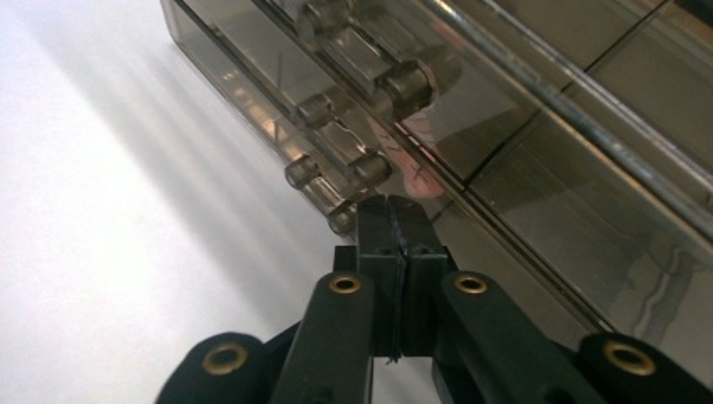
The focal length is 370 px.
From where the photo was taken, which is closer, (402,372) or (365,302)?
(365,302)

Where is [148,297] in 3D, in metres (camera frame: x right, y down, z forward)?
(-0.074, 0.034, 0.130)

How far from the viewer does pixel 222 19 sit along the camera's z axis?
132mm

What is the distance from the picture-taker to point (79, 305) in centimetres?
12.4

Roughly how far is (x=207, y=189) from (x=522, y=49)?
12.8 centimetres

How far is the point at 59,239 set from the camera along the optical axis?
0.434 feet

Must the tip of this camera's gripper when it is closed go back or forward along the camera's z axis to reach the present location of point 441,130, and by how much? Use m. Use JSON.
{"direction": "back", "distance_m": 0.028}

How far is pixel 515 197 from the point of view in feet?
0.266

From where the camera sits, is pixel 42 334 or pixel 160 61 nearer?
pixel 42 334

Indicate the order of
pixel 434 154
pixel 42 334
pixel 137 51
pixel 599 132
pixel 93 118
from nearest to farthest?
pixel 599 132 → pixel 434 154 → pixel 42 334 → pixel 93 118 → pixel 137 51

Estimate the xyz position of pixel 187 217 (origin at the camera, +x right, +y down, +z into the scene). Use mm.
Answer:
(-67, 6, 145)

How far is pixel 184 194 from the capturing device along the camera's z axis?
0.488 feet

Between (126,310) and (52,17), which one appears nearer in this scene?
(126,310)

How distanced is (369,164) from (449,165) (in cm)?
2.0

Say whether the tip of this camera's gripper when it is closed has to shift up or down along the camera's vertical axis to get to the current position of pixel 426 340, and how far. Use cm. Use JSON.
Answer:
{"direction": "down", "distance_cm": 2.2}

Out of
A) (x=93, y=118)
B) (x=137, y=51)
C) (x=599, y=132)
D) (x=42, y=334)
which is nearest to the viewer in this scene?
(x=599, y=132)

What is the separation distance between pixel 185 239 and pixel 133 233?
19 millimetres

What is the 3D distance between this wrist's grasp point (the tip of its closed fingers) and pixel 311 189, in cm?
4.7

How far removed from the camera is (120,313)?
0.412 feet

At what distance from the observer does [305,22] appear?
0.083 metres

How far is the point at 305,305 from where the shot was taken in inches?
5.46

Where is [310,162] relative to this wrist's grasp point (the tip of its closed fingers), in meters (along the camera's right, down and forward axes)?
(-0.026, -0.022, 0.028)

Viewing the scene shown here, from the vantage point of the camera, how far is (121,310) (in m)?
0.126

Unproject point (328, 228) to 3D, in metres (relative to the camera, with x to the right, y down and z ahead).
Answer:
(-0.011, 0.011, 0.154)

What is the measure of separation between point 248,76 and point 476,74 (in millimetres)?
100

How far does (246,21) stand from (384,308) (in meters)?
0.104

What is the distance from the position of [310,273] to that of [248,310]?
0.088 feet
